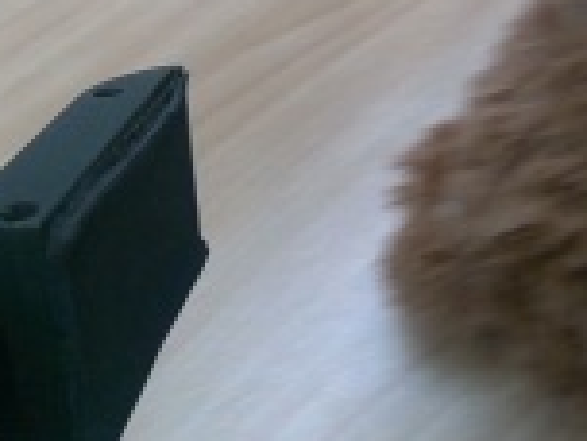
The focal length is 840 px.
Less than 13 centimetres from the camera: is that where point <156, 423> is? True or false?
False.
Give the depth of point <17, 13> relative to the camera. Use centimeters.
About 28.7 centimetres.
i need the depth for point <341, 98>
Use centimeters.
About 25.3 centimetres.
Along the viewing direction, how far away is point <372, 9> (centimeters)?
About 26.3 centimetres.
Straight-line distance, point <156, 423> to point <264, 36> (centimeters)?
About 11.9 centimetres.
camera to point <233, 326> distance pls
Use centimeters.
About 23.4 centimetres.
